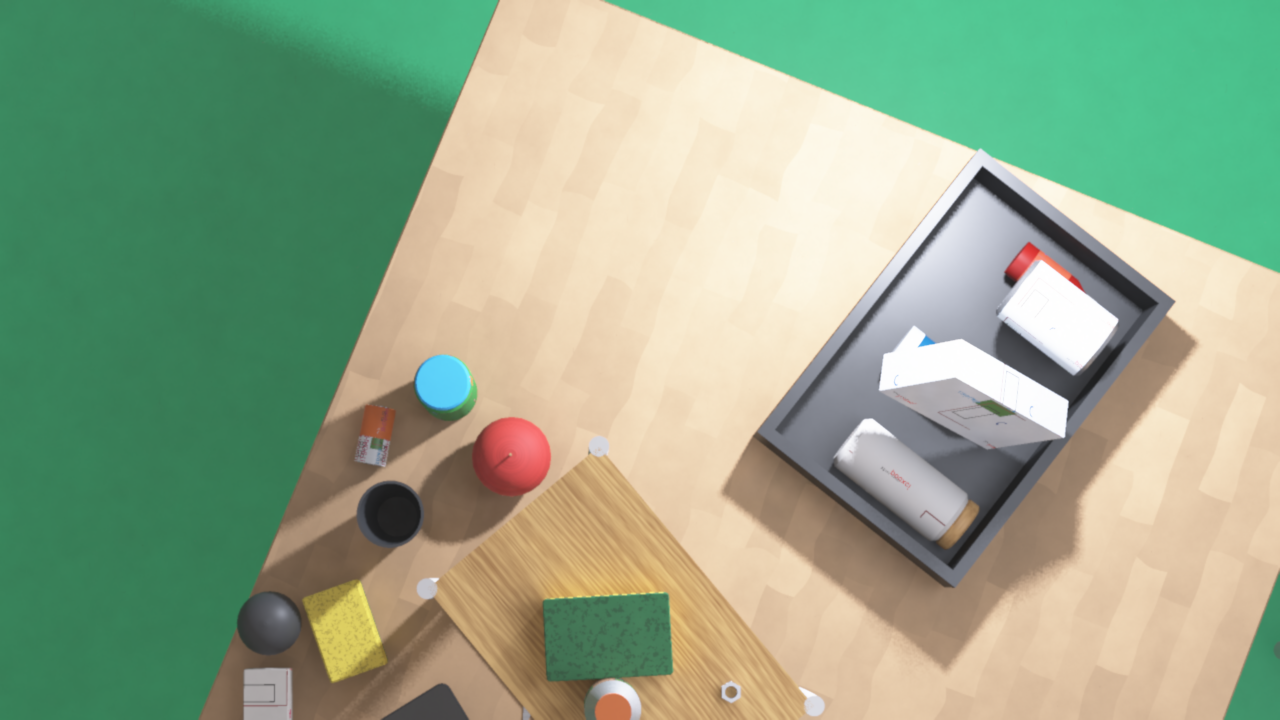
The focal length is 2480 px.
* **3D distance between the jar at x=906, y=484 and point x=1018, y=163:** 1.10 m
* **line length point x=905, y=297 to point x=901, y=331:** 0.04 m
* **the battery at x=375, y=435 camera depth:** 2.60 m
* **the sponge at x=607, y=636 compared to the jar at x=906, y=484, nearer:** the sponge
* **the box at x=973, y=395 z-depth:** 2.45 m
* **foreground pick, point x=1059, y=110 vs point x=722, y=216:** point x=722, y=216
